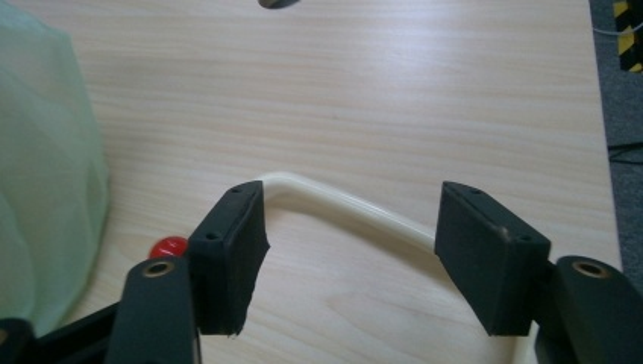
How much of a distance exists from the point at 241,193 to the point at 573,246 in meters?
0.163

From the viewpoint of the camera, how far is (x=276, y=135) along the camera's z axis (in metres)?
0.230

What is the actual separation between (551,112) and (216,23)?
0.290 metres

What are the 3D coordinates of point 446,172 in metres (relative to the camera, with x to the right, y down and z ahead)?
(0.073, -0.006, 0.193)

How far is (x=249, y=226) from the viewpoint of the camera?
8.6 cm

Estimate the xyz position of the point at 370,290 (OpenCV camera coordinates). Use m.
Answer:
(0.025, 0.055, 0.168)

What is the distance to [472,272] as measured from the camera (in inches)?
3.34

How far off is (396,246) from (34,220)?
0.644 ft

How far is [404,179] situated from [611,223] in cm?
10.3

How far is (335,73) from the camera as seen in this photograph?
0.820 feet

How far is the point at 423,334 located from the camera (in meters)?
0.154

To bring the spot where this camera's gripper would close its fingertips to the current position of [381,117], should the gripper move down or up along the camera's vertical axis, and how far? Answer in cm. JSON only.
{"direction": "up", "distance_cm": 5.0}

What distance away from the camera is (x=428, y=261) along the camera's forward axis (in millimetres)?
169

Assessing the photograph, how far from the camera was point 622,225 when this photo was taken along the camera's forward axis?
0.779 meters

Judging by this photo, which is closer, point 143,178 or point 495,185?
point 495,185

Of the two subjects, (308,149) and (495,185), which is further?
(308,149)

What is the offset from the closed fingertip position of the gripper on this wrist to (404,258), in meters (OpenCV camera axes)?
(0.035, 0.034, 0.060)

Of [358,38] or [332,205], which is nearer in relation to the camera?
[332,205]

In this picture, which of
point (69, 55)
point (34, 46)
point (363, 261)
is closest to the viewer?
point (363, 261)

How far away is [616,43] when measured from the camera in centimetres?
103.7

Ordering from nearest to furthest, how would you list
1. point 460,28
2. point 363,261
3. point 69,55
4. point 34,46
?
1. point 363,261
2. point 34,46
3. point 69,55
4. point 460,28

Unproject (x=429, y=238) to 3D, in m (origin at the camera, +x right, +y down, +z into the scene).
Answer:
(0.058, 0.030, 0.174)

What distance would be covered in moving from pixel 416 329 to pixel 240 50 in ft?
0.832

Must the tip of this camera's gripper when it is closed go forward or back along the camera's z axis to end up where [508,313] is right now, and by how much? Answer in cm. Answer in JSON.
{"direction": "back", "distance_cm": 3.8}

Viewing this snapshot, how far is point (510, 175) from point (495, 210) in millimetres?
119

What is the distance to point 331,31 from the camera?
0.911ft

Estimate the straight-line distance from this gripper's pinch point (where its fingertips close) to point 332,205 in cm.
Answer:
8.3
